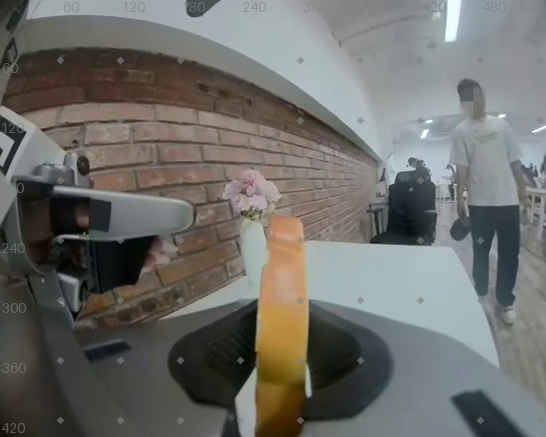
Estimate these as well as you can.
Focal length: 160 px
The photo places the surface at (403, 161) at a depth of 318.6 centimeters.
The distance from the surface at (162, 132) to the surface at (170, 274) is 34.8 centimeters.
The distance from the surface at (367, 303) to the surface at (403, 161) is 450.9 centimeters.
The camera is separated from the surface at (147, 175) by 32.9 centimeters.
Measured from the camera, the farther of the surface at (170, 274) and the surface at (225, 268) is the surface at (225, 268).
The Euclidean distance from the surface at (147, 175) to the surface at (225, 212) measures 22.5 centimeters.
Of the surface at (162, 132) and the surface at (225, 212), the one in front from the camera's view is the surface at (162, 132).
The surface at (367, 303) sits 27.9 centimeters from the camera.
